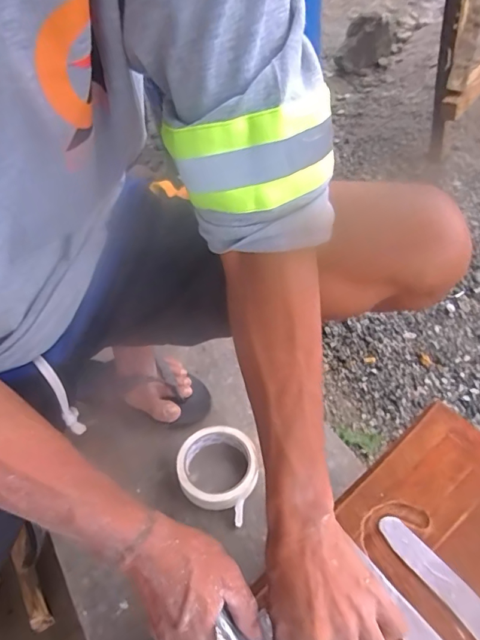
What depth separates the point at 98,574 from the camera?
475 millimetres

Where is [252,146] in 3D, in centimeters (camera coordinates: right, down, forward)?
(0.7, -9.1, 23.1)

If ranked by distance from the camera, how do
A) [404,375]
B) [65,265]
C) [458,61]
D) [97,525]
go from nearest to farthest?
[97,525] < [65,265] < [404,375] < [458,61]

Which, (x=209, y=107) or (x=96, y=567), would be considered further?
(x=96, y=567)

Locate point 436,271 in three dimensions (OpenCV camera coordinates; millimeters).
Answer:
(152, -37, 341)

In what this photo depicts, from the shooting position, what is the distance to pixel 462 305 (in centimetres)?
107.6

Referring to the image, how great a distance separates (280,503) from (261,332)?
139 mm

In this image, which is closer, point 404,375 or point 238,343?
point 238,343

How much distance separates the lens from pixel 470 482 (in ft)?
1.366

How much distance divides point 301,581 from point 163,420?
1.005 feet

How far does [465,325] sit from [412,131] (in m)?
0.898

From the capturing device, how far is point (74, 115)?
240 mm

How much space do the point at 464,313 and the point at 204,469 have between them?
0.806 metres

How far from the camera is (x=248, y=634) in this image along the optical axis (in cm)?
33.8

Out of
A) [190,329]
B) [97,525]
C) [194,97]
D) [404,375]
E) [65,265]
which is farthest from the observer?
[404,375]

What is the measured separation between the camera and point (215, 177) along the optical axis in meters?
0.241

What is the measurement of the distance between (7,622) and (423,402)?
3.071 ft

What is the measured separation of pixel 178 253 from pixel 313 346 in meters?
0.197

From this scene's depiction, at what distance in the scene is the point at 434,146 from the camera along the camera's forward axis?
1464mm

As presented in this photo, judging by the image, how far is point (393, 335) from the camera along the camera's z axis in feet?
3.458

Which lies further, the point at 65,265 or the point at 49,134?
the point at 65,265

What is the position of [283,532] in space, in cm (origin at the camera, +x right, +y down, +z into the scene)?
(3.4, 16.5, 34.2)

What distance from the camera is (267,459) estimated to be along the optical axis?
1.129ft
